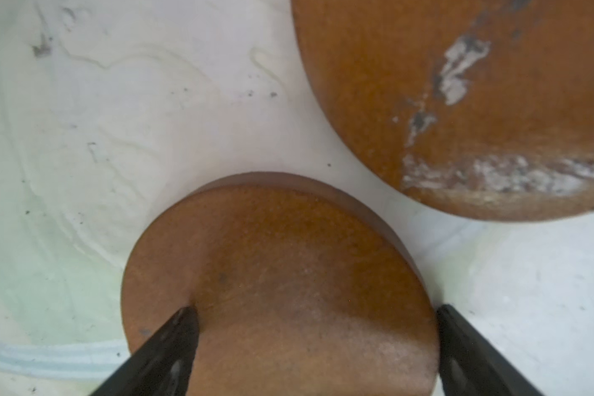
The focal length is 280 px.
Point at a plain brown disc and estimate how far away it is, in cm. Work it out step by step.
Pixel: (281, 291)
Endpoints: (121, 298), (429, 298)
Size in the image = 429 − 121 = 308 px
Real size ≈ 10.1 cm
Distance from the camera = focal length × real size ÷ size in the image = 280 × 10.1 ÷ 308 = 9.2 cm
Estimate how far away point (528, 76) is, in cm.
6.5
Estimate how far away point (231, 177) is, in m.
0.091
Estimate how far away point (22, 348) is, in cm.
13.1
